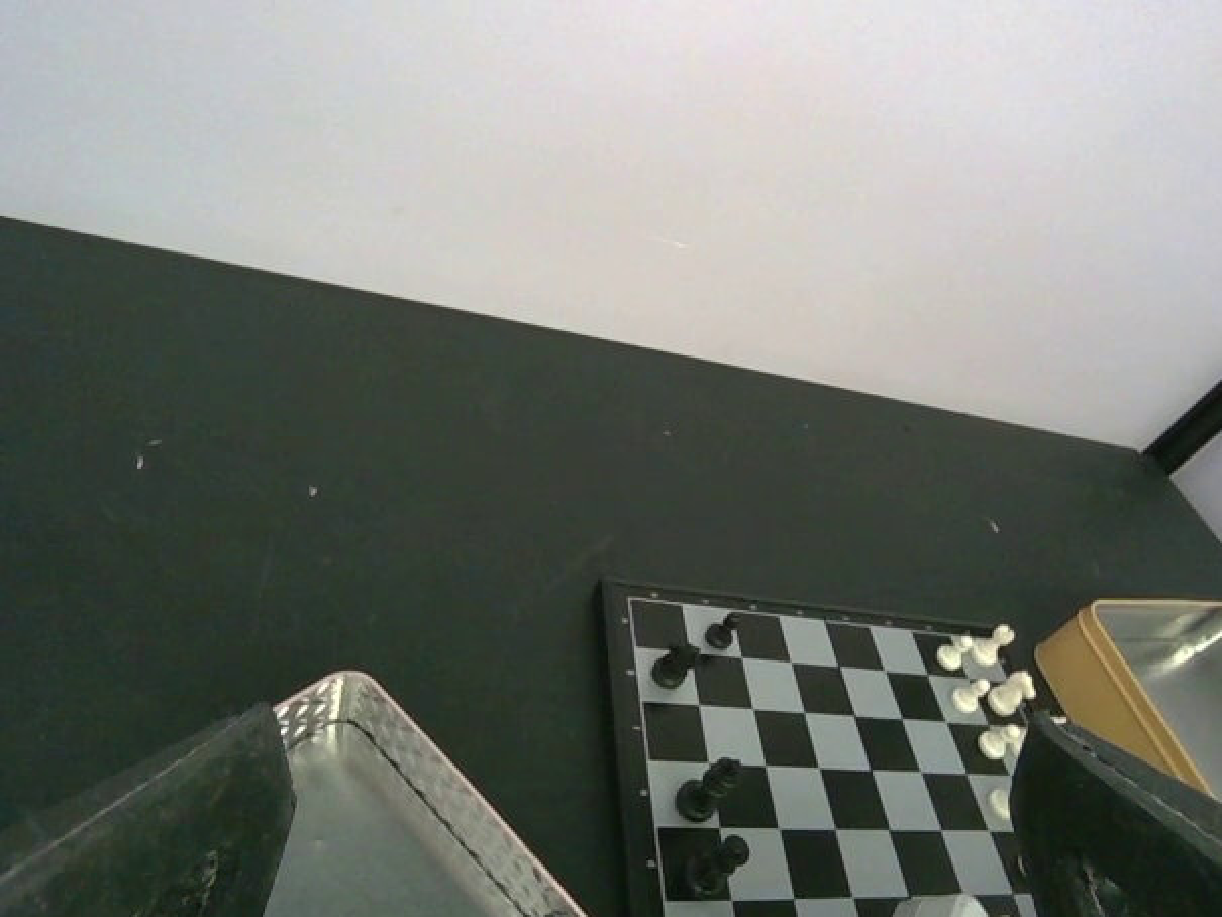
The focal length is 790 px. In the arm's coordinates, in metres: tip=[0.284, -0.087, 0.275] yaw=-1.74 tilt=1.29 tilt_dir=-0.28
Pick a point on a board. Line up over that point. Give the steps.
Board: at (859, 802)
Going straight down, the gripper lands: below the picture
Error right in the picture ≈ 0.206 m
Error up in the picture ≈ 0.140 m
Picture right, in the arm's axes = (cos(yaw), sin(yaw)) = (cos(-1.74), sin(-1.74)) = (-0.168, -0.986)
Picture up, in the arm's axes = (-sin(yaw), cos(yaw)) = (0.986, -0.168)
Move = error right × picture right + error up × picture up = 0.206 × (-0.168, -0.986) + 0.140 × (0.986, -0.168) = (0.103, -0.227) m
Goal = tip + move = (0.284, -0.087) + (0.103, -0.227) = (0.387, -0.314) m
Distance to move = √(0.103² + (-0.227)²) = 0.249 m
Lined up before the move (within 0.02 m)? 0.249 ≥ 0.02, so no
